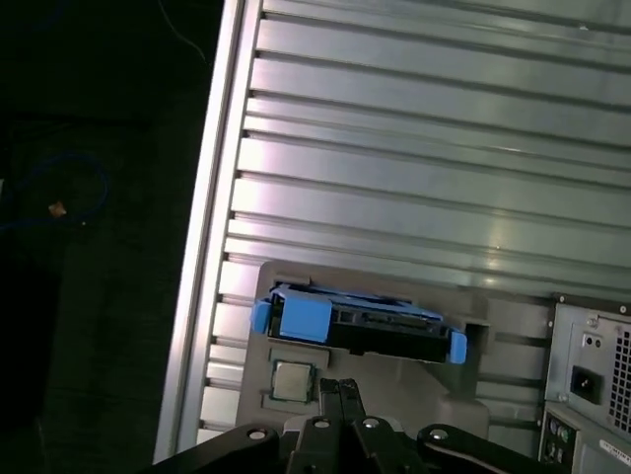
Which is the more distant of point (164, 167) and point (275, 245)? Tell me briefly.
=> Probably point (164, 167).
Distance of point (84, 449) relative to point (349, 232)? Tell me briefly.
=> Straight line: 49.0 inches.
For my depth test, please say which of point (349, 232) and point (84, 449) is the farther object. Tell me briefly.
=> point (84, 449)
What distance separates point (237, 131) from the camera? Tell me briefly.
=> It's 14.7 inches away.
From the camera's point of view, which is nearer: point (129, 75) or point (282, 212)? Tell me briefly.
=> Point (282, 212).
How far would I have to move to get from point (237, 131) to point (164, 167) in a straight line? Tell me briefly.
=> That's roughly 36.2 inches.
If I drew a straight line from point (275, 245) to point (282, 212), how long would it be? Tell me briefly.
=> Around 1.2 inches, point to point.
